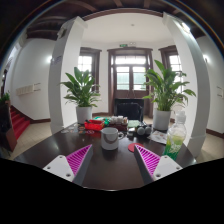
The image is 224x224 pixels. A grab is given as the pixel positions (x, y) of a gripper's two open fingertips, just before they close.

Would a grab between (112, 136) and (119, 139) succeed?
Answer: Yes

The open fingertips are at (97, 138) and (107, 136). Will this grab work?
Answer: Yes

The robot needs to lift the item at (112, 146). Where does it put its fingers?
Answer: [[100, 136], [118, 135]]

